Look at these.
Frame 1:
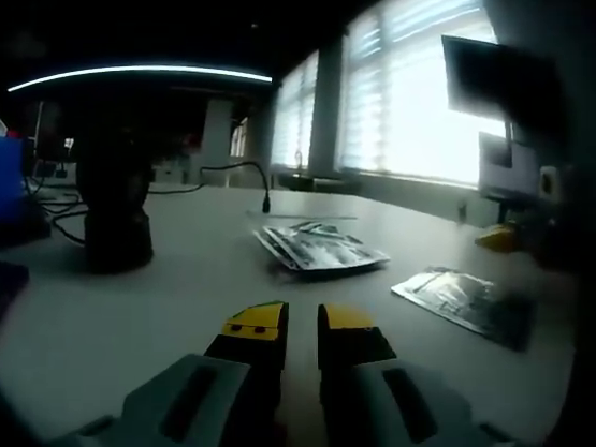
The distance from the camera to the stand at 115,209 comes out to 16.6 cm.
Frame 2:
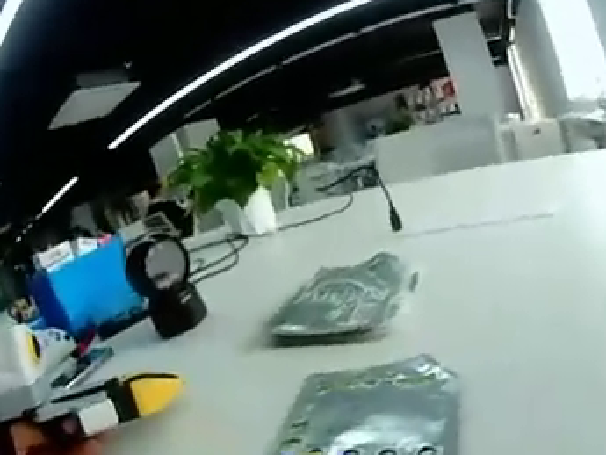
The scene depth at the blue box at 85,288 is 70.0 cm.
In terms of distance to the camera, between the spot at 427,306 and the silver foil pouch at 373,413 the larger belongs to the spot at 427,306.
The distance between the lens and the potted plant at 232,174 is 98.1 cm.
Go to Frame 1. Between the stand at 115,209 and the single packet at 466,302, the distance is 36.8 cm.
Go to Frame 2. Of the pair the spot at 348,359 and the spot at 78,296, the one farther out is the spot at 78,296.
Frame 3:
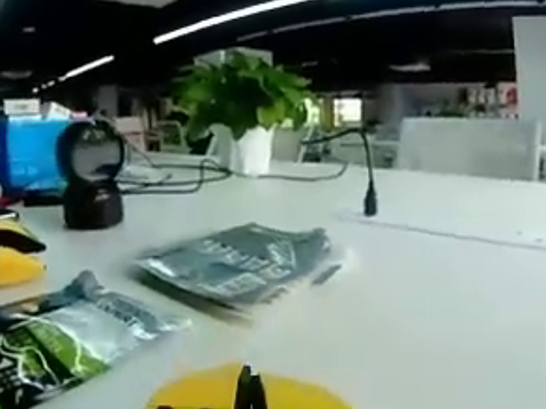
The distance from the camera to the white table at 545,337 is 19.1 cm.
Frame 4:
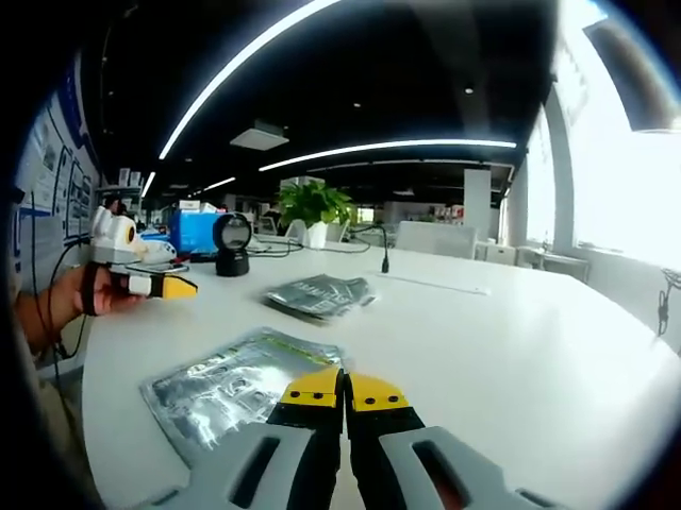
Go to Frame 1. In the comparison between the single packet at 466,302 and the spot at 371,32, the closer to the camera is the single packet at 466,302.
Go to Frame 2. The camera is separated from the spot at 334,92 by 540.6 cm.
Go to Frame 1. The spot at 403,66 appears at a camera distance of 131.9 cm.
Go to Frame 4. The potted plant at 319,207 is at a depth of 93.7 cm.
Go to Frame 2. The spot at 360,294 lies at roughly 36.8 cm from the camera.
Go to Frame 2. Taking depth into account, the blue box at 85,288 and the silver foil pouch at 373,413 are 71.4 cm apart.
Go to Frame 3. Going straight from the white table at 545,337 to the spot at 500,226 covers 29.1 cm.
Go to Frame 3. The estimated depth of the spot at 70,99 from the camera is 532.1 cm.
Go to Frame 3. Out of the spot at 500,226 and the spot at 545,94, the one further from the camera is the spot at 545,94.
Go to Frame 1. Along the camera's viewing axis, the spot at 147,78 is 266.3 cm out.
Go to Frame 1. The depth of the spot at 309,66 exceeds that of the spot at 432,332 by 254.4 cm.
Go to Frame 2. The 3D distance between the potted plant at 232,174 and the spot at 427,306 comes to 75.6 cm.
